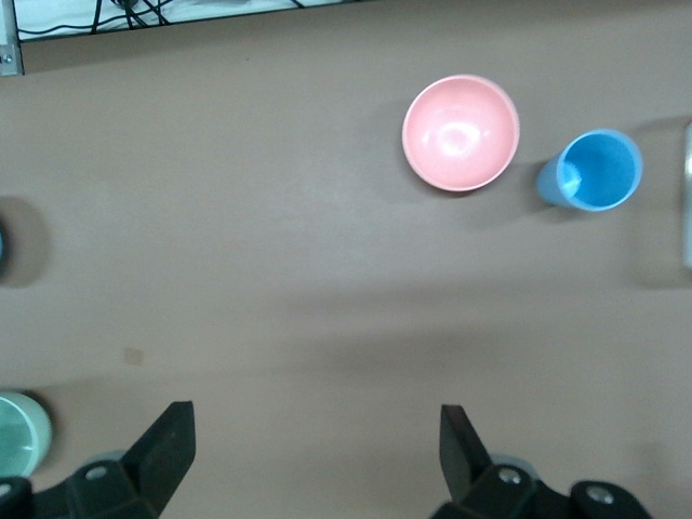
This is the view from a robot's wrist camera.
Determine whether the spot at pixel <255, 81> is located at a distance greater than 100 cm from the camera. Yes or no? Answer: no
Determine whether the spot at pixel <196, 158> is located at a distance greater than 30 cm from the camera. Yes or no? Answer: yes
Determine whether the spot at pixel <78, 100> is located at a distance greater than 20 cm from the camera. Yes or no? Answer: yes
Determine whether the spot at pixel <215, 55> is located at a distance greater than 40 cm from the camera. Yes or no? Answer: yes
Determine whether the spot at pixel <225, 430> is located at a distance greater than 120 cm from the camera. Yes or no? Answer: no
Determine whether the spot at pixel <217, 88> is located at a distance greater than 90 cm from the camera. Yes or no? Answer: no
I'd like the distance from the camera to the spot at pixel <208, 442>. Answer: 60.1 cm
